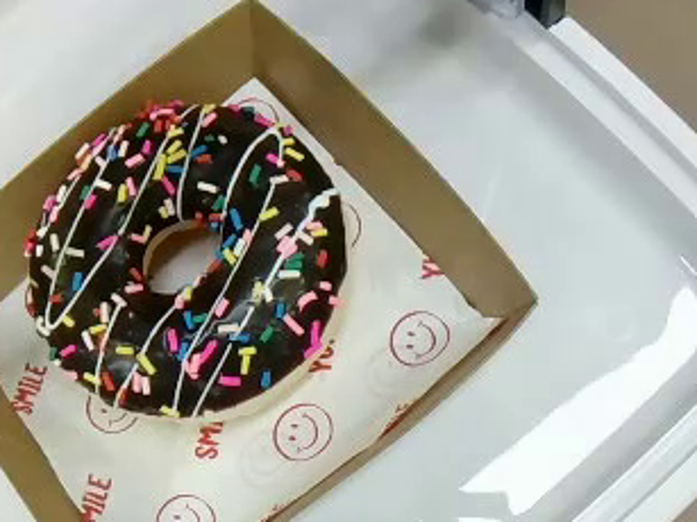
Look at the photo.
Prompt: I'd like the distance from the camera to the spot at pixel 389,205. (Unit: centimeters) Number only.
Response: 25.1

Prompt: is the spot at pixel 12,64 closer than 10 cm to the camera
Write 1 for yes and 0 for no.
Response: 0

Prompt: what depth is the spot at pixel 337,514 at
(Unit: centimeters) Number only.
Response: 23.0

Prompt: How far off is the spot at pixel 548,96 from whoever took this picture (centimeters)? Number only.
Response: 24.8

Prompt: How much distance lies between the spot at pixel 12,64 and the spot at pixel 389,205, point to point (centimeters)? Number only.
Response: 15.2

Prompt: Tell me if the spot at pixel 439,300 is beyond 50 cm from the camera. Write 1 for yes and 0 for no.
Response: 0

